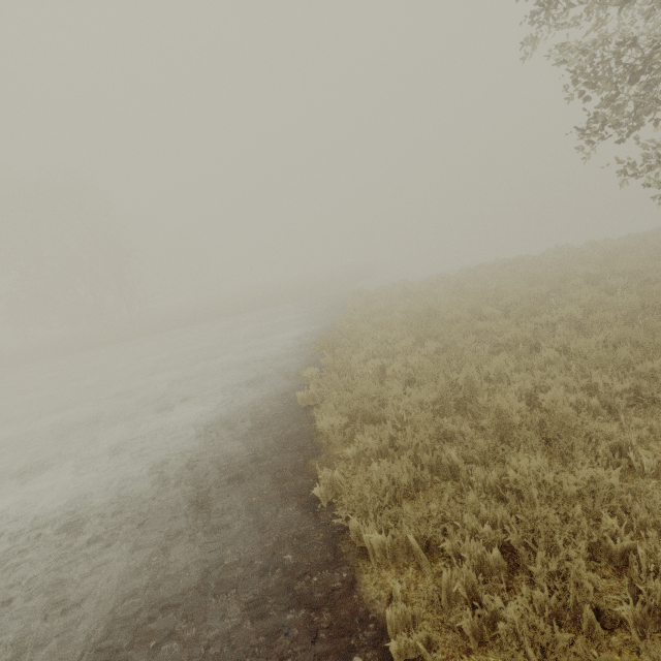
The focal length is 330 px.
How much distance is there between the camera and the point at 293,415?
6.90 metres

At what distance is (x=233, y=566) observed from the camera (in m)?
3.66

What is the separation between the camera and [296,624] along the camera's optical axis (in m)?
2.92

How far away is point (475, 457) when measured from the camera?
3955 millimetres

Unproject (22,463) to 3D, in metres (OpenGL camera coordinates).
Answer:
(-7.44, -3.20, -7.97)

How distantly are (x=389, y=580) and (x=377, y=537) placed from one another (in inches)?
14.2

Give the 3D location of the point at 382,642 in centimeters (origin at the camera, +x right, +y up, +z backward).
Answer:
(41, -249, -263)

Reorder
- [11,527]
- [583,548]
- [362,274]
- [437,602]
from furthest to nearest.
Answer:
[362,274] > [11,527] > [437,602] > [583,548]

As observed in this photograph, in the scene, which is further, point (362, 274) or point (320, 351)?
point (362, 274)

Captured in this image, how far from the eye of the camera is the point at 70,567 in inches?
167

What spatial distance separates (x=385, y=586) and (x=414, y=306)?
10071mm

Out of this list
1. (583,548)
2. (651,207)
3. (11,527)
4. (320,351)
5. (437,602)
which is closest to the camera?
(583,548)

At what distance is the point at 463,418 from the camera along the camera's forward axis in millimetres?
5141

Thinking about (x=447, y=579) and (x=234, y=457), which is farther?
(x=234, y=457)

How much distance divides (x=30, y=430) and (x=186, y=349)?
7.70 metres

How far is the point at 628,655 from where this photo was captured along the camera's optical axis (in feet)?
7.34

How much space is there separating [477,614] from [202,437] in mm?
5855

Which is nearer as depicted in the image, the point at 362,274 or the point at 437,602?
the point at 437,602

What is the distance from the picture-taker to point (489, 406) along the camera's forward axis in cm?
434

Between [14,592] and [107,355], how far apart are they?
20.7 metres

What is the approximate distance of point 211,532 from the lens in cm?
424

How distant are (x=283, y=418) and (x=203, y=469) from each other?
1.77 meters
